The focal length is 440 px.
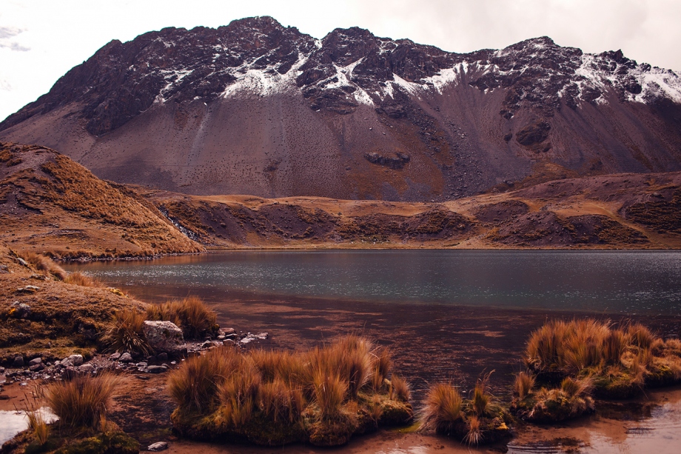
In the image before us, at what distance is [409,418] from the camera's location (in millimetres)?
8539

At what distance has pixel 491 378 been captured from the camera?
36.6 ft

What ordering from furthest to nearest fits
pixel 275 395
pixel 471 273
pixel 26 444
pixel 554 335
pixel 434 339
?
pixel 471 273
pixel 434 339
pixel 554 335
pixel 275 395
pixel 26 444

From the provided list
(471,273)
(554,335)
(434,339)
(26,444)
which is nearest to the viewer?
(26,444)

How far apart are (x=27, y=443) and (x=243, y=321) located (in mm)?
12687

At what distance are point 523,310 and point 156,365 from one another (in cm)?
1835

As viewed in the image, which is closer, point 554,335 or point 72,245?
point 554,335

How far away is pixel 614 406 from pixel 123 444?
31.7 feet

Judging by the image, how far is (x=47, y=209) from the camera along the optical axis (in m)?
54.4

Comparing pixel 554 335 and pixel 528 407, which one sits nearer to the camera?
pixel 528 407

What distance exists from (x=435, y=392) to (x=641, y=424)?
13.2ft

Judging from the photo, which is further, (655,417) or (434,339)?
(434,339)

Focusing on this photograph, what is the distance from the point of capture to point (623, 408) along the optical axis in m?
9.33

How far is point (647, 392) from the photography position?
1027 centimetres

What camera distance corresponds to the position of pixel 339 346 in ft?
32.3

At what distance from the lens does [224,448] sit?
24.0 ft

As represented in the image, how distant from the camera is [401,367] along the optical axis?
473 inches

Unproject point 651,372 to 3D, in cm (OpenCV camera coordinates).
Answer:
(768, 361, 1083)

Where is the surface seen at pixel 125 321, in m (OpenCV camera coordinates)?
(-6.29, 2.77, 12.80)

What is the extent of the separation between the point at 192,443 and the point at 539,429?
6342 millimetres

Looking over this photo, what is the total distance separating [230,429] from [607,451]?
20.9 ft

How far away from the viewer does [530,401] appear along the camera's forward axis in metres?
9.13

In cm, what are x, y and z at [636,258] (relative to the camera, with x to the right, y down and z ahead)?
(4459, 468, 6581)
